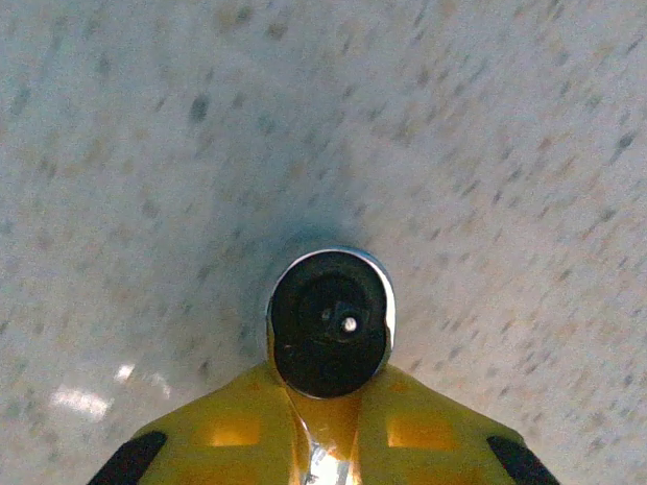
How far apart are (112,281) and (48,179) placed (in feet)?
0.08

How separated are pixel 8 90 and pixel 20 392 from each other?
0.208ft

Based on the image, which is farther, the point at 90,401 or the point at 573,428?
the point at 573,428

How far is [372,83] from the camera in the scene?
0.08 metres

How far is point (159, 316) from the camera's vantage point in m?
0.09

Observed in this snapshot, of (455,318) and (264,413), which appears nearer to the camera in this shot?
(264,413)

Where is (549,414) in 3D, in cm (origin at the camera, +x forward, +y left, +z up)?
(10.8, -6.0, -4.6)

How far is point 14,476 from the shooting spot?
9.2cm

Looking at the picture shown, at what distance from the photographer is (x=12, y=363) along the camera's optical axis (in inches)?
3.38

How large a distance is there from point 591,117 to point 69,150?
111mm

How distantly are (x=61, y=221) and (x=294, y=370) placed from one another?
56 mm

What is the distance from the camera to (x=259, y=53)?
79 millimetres

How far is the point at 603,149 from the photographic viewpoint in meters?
0.09

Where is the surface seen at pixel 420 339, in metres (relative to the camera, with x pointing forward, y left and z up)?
(0.098, -0.023, -0.023)

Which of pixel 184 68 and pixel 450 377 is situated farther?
pixel 450 377

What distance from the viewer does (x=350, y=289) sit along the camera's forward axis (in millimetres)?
76

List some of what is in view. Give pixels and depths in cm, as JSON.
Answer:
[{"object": "speckled table", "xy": [487, 150], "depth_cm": 8.9}]

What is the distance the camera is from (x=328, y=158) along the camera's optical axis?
0.09 m
